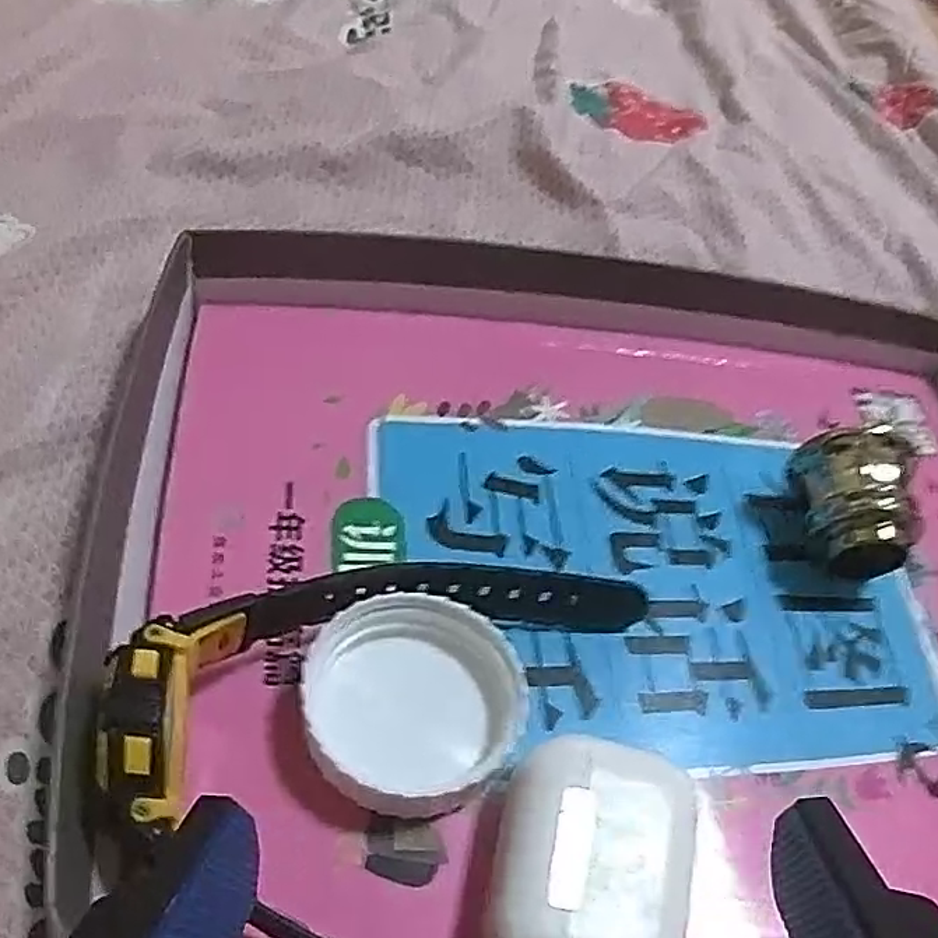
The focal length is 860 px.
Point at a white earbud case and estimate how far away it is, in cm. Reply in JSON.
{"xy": [590, 891], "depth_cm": 16.7}
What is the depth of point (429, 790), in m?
0.17
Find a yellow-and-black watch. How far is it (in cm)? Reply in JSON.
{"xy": [147, 723], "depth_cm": 14.4}
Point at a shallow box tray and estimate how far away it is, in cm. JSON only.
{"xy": [147, 408], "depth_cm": 21.3}
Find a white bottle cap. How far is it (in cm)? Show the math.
Location: (413, 705)
Edge pixels: (303, 724), (525, 687)
Span in the image = sqrt((525 - 303)^2 + (724 - 687)^2) = 225 px
Physical span: about 5.1 cm
Depth = focal length * physical span / span in the image = 860 * 5.1 / 225 = 19.5 cm
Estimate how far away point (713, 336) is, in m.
0.30
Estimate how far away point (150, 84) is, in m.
0.31
